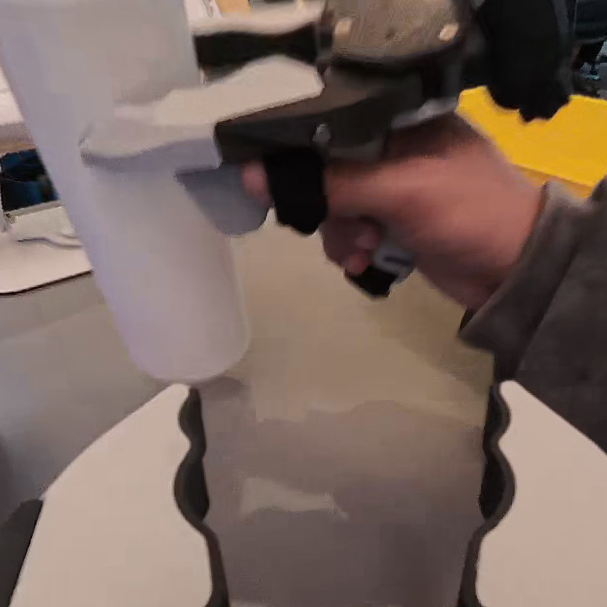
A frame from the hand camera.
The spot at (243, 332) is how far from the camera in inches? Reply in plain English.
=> Along the camera's viewing axis, the spot at (243, 332) is 12.5 inches out.
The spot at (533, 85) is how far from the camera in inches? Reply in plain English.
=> Along the camera's viewing axis, the spot at (533, 85) is 8.6 inches out.
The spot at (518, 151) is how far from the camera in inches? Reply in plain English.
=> Along the camera's viewing axis, the spot at (518, 151) is 24.1 inches out.
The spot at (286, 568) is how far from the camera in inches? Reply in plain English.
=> Along the camera's viewing axis, the spot at (286, 568) is 9.2 inches out.
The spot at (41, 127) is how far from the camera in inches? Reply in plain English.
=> Along the camera's viewing axis, the spot at (41, 127) is 9.1 inches out.
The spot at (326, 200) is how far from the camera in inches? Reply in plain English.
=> Along the camera's viewing axis, the spot at (326, 200) is 8.9 inches out.
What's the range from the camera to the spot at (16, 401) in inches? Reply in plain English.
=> The estimated depth of the spot at (16, 401) from the camera is 14.3 inches.
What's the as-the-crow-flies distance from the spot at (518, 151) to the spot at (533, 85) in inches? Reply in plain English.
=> A string stretched from the spot at (518, 151) to the spot at (533, 85) would measure 16.8 inches.
